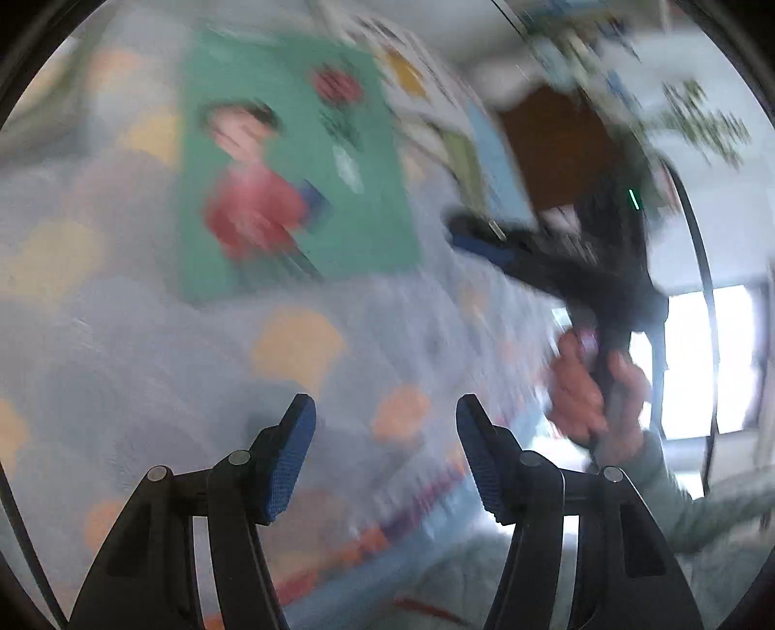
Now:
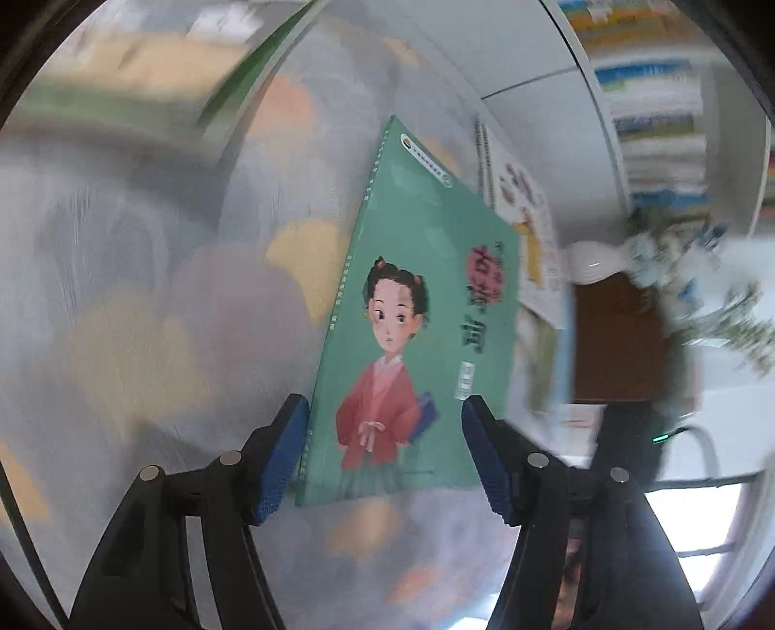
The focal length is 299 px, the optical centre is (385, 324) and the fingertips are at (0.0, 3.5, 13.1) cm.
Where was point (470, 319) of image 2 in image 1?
[333, 122]
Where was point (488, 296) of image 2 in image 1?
[348, 104]
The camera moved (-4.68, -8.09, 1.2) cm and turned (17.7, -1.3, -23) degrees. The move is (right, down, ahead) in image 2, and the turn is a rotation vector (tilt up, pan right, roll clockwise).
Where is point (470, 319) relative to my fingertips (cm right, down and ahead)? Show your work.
In image 1: (333, 122)
Lens distortion: too large to triangulate
Estimated depth: about 20.7 cm
Right of the camera = (x - centre x) * depth / focal length = (470 - 385) * 20.7 / 299 = 5.9 cm
Down from the camera = (y - centre y) * depth / focal length = (319 - 324) * 20.7 / 299 = -0.3 cm
From the fingertips = (right, down, depth) - fingertips = (5.9, -0.3, 20.7) - (0.0, 3.5, 13.1) = (5.9, -3.8, 7.6) cm
Between the fingers? no
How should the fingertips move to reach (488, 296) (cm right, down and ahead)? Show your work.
In image 1: (348, 104)
Lens distortion: too large to triangulate
Estimated depth: about 22.5 cm
Right of the camera: about 8.1 cm
Down from the camera: about -2.2 cm
From the fingertips = (right, down, depth) - fingertips = (8.1, -2.2, 22.5) - (0.0, 3.5, 13.1) = (8.1, -5.7, 9.4) cm
Between the fingers? no
